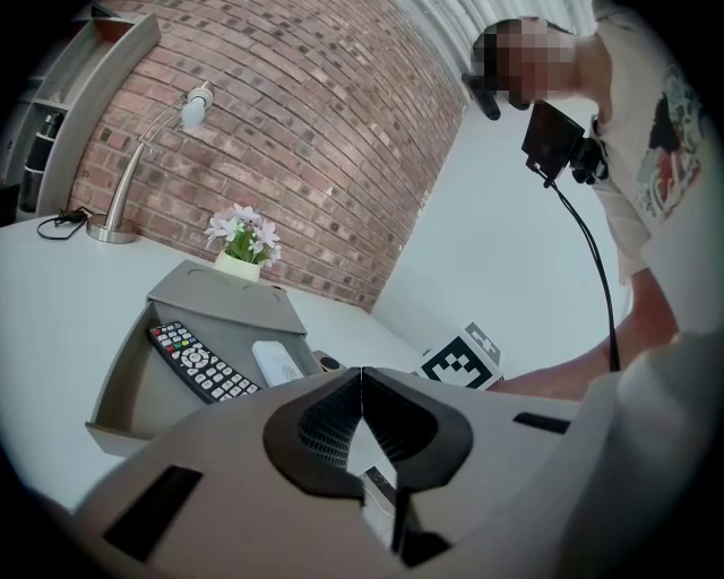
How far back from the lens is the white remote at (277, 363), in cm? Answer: 20.2
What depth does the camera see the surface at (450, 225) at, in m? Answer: 0.812
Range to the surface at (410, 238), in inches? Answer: 37.3
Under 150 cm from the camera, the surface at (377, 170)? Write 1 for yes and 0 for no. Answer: 1
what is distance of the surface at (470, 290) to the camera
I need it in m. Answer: 0.695
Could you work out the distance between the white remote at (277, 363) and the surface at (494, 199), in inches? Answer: 42.4
